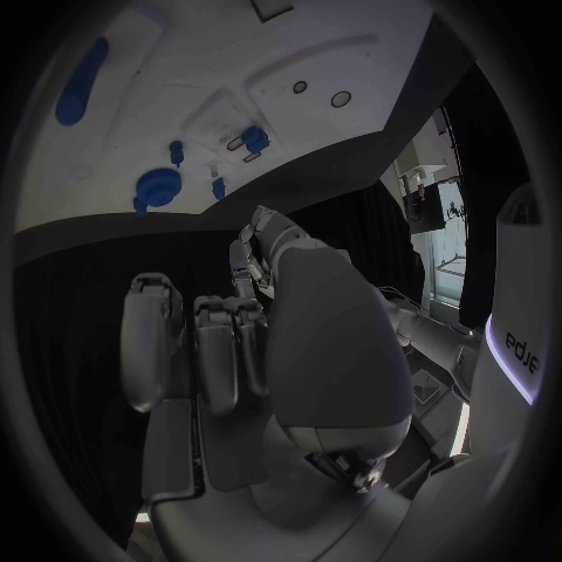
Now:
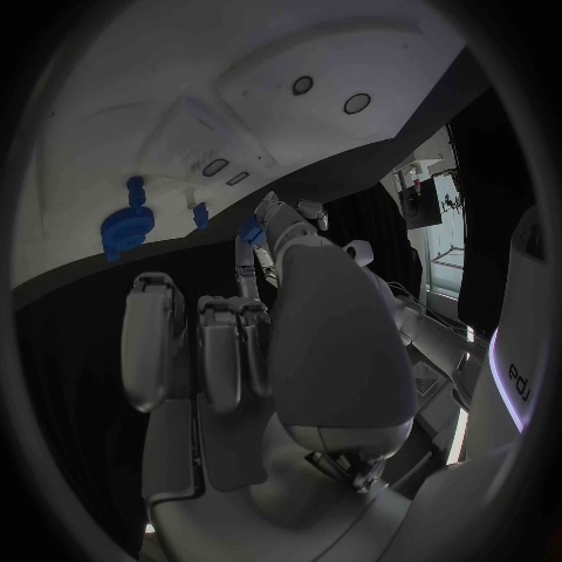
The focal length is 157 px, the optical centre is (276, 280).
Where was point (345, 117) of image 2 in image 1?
[334, 110]
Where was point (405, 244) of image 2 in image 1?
[408, 247]
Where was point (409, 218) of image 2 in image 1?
[412, 222]
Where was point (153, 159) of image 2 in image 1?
[196, 128]
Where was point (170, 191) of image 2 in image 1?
[199, 159]
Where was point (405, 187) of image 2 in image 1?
[410, 192]
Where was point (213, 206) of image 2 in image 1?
[229, 183]
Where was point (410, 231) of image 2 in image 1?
[414, 235]
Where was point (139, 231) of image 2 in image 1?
[169, 190]
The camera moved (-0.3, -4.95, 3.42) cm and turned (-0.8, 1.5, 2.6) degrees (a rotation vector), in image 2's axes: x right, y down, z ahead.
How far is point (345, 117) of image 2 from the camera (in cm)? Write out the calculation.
In image 1: (334, 110)
Lens distortion: too large to triangulate
Estimated depth ≈ 9.9 cm
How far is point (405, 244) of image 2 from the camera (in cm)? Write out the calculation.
In image 1: (408, 247)
Lens distortion: too large to triangulate
Estimated depth ≈ 118.5 cm
